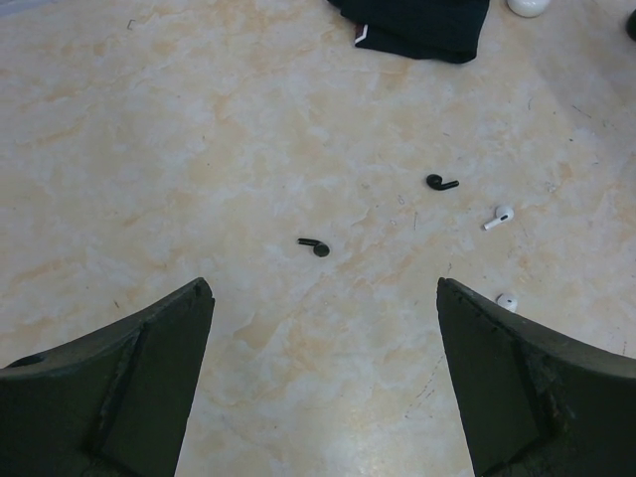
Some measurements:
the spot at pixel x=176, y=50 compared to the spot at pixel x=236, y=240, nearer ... The spot at pixel x=236, y=240
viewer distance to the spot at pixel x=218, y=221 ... 38.4 cm
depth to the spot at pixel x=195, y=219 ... 38.5 cm
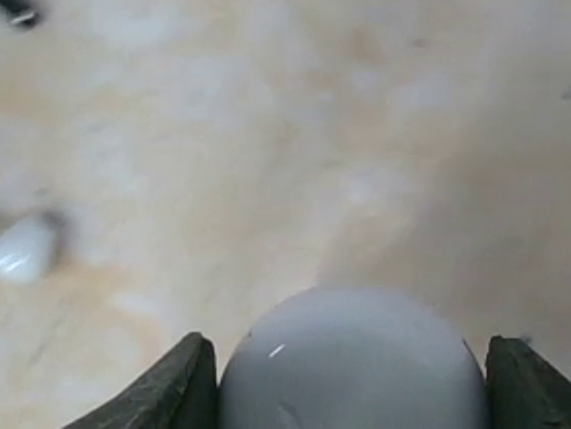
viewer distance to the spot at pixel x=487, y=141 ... 17.2 cm
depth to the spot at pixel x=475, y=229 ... 17.4 cm
